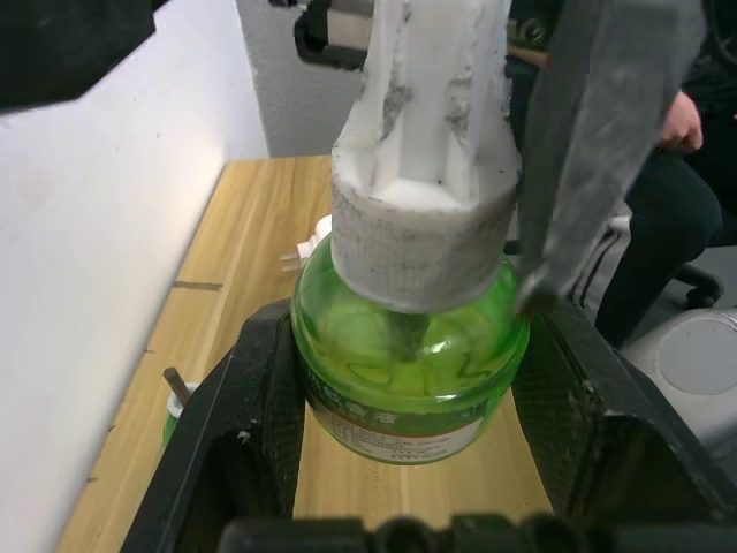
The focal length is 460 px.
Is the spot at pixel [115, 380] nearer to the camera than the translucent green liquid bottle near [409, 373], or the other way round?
The translucent green liquid bottle near [409, 373].
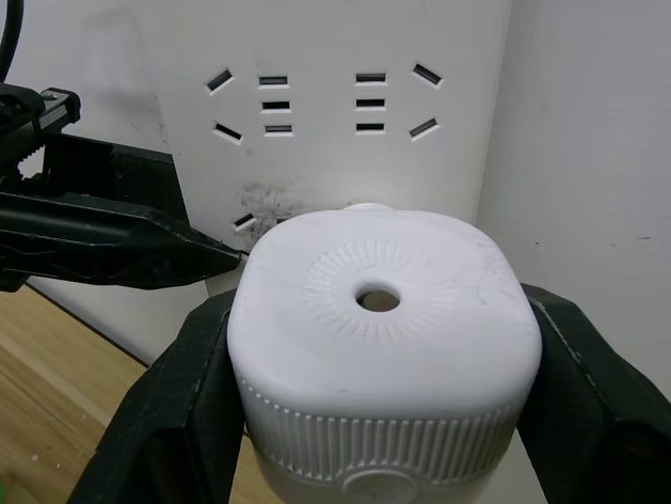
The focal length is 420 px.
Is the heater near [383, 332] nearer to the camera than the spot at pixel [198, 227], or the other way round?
The heater near [383, 332].
